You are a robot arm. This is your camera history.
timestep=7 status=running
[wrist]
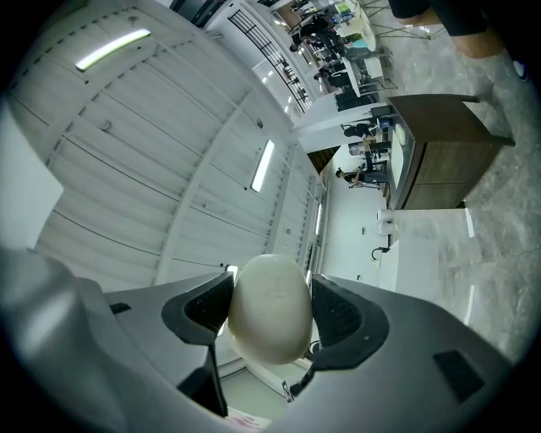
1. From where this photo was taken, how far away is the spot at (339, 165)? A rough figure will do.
5.5 meters
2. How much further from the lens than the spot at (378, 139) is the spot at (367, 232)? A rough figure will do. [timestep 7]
2.2 meters
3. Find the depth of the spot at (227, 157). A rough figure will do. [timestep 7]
2.0 meters
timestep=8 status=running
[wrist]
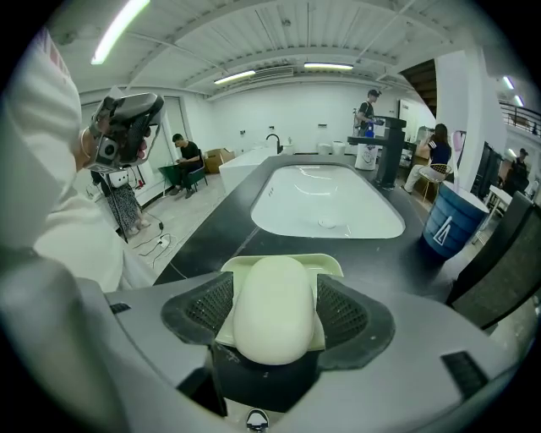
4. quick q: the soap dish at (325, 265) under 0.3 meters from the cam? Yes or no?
yes
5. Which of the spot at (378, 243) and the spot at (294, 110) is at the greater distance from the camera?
the spot at (294, 110)
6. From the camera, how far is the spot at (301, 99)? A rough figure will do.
3.3 meters
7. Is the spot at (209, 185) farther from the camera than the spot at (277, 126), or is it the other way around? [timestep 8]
the spot at (277, 126)
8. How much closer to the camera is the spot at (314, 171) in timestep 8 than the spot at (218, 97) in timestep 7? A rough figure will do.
1.2 meters
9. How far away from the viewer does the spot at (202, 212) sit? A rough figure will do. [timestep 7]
1.7 meters
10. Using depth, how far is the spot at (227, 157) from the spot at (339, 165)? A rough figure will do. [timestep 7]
5.4 meters
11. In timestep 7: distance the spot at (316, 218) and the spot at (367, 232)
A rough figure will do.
2.1 meters
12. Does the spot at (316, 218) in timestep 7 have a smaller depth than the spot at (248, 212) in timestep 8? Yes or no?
no
